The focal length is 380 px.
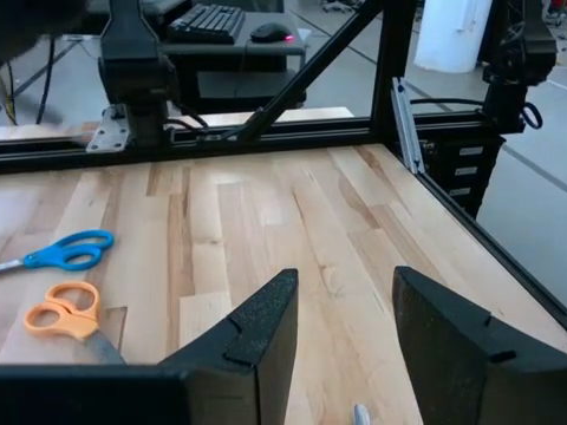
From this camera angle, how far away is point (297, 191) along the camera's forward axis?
0.495 m

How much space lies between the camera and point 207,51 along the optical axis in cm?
93.9

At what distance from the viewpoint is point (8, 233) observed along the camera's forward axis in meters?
0.427

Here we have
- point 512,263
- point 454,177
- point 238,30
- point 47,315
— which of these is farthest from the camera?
point 238,30

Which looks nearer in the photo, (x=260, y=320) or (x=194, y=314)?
(x=260, y=320)

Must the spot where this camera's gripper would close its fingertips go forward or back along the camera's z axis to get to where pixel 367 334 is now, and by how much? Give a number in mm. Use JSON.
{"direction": "forward", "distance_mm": 201}

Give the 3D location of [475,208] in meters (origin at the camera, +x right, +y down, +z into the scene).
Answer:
(0.380, -0.008, 0.727)

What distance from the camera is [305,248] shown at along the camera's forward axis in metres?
0.402

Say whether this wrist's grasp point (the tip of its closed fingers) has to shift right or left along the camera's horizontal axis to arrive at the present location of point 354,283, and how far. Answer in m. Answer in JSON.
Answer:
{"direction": "right", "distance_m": 0.050}

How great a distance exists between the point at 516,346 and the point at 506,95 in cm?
69.6

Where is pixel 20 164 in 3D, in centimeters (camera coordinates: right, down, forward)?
(-34.8, -6.4, 53.3)

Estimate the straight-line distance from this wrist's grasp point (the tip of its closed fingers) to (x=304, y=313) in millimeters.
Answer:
231

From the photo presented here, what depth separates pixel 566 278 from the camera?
1499 millimetres

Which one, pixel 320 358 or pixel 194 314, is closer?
pixel 320 358

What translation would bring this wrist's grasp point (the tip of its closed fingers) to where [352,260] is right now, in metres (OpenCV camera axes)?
(0.052, 0.029, 0.276)

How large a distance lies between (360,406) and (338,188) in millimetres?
298

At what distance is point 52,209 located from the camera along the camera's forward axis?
0.463 meters

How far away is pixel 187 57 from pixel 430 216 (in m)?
0.751

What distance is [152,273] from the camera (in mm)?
374

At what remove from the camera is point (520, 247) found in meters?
1.668

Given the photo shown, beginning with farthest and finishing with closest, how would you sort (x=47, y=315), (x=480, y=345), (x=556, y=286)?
(x=556, y=286)
(x=47, y=315)
(x=480, y=345)

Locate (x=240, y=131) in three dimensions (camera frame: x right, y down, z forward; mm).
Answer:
(-63, -121, 581)

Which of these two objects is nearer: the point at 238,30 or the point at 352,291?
the point at 352,291

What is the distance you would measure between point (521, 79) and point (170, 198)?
577mm

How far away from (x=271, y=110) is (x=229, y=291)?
1.000 feet

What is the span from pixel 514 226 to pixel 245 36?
1559 mm

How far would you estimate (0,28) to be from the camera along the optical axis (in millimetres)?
196
